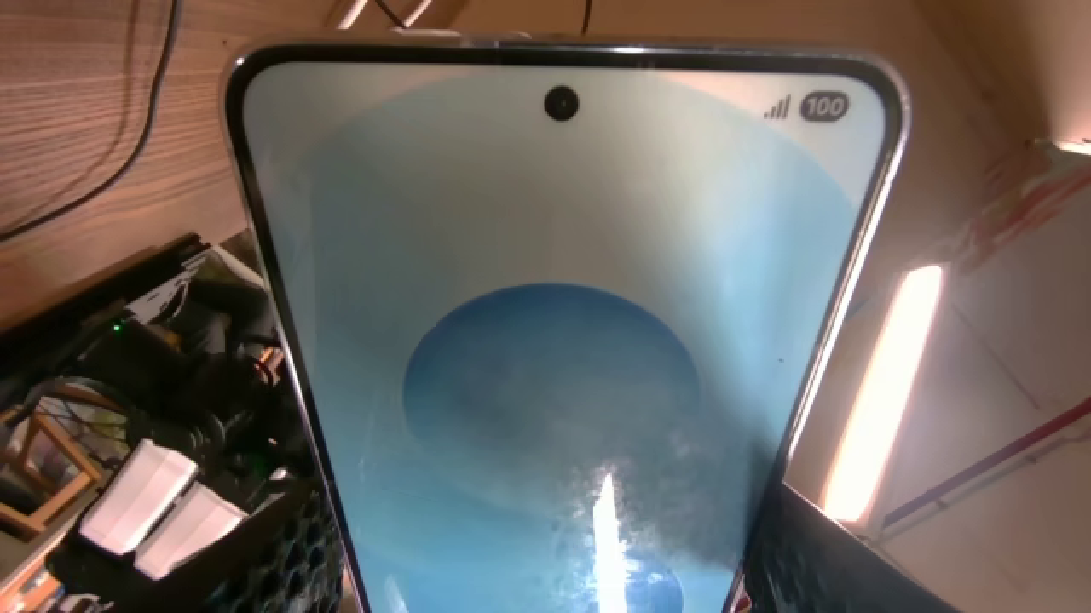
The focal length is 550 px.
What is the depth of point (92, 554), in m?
0.54
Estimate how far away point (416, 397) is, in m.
0.08
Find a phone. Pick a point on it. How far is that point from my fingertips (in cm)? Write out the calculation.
Where the fingertips would meet: at (541, 503), depth ≈ 9.5 cm
Phone: at (563, 218), depth ≈ 6.8 cm
Ahead = object depth - fingertip depth = 6.8 - 9.5 = -2.7 cm
Right of the fingertips ≈ 0.3 cm
Down from the fingertips ≈ -4.5 cm
Distance = sqrt(ahead^2 + right^2 + down^2) = sqrt((-2.7)^2 + 0.3^2 + (-4.5)^2) = 5.3 cm
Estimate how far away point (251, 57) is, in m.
0.06
